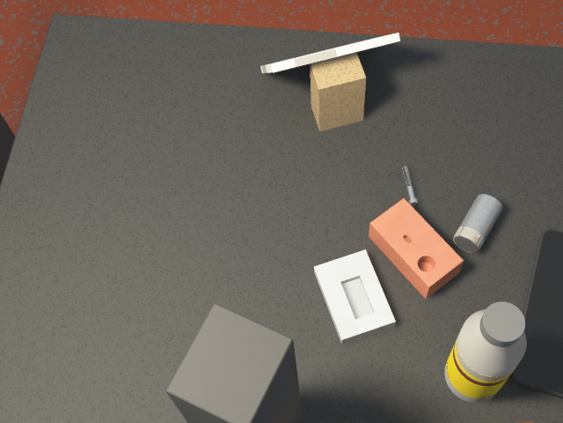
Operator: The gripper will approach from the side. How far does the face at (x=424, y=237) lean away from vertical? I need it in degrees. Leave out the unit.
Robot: 90
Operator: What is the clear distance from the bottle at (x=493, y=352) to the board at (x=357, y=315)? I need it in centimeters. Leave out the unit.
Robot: 5.4
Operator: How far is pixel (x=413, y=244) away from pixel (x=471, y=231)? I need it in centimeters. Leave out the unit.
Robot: 5.4
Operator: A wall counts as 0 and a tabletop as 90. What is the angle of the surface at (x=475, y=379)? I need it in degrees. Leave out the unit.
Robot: 0
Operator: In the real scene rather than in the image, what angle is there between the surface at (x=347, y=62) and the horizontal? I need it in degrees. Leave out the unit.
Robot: 0
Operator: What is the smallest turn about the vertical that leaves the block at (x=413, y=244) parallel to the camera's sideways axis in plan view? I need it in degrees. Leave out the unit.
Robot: 53
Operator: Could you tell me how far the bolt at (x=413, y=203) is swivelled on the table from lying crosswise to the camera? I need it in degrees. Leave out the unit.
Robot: 82
